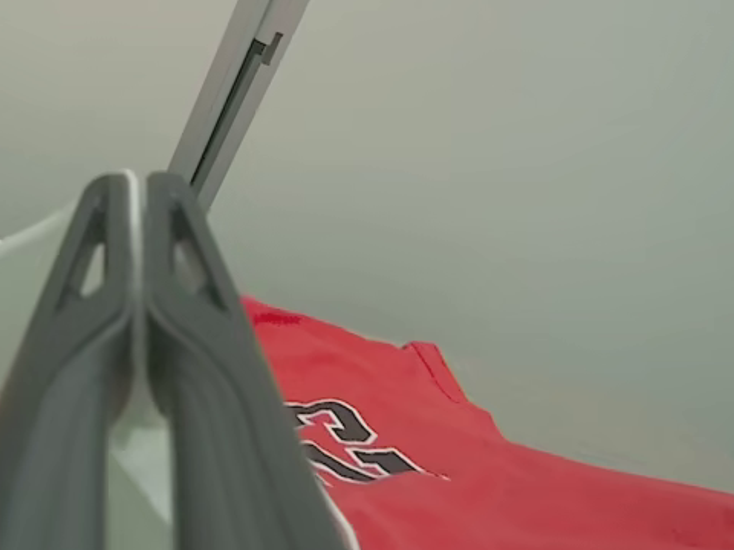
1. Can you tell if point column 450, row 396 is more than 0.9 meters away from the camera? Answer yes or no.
No
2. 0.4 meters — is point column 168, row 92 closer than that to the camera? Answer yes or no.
No
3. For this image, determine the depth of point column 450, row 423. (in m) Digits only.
0.495
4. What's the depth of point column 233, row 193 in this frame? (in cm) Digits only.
81.3
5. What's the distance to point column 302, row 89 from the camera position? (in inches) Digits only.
30.3
